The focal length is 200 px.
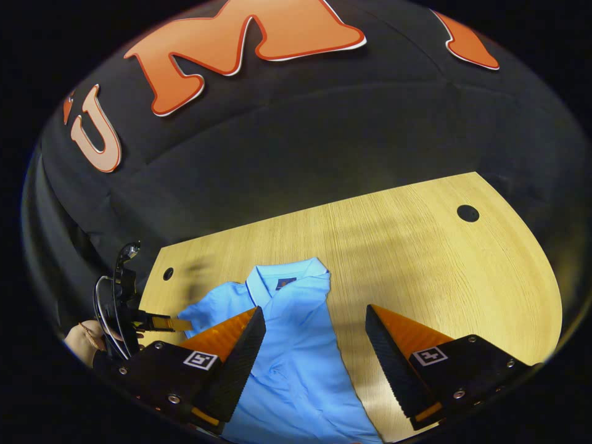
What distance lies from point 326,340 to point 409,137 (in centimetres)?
43.7

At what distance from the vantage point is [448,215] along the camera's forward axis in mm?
330

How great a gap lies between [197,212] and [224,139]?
25.4 cm

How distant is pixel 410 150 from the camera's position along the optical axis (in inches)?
13.23

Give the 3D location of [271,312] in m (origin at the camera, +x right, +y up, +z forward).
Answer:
(-0.046, -0.184, 0.317)

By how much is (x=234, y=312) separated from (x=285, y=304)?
0.115m

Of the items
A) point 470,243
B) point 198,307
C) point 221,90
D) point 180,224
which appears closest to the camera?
point 221,90

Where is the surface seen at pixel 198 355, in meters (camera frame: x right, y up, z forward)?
(-0.049, -0.071, 0.065)

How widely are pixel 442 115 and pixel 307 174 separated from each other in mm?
319

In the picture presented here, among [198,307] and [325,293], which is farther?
[198,307]

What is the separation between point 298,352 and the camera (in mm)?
246

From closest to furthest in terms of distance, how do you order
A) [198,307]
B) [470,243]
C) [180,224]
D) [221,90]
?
[221,90], [470,243], [198,307], [180,224]

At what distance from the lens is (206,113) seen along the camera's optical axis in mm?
259

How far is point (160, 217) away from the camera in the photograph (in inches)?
18.54

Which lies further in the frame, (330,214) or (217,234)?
(217,234)

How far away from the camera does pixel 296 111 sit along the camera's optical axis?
27.3 centimetres

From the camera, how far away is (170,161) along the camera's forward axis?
0.332 metres

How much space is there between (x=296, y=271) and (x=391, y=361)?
30.9 cm

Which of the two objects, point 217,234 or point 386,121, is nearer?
point 386,121

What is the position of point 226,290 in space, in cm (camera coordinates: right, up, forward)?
(-15.3, -16.6, 38.7)

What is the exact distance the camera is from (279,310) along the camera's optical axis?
316 millimetres

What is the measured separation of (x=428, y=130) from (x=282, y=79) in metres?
0.290

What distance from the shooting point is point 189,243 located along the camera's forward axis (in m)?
0.588
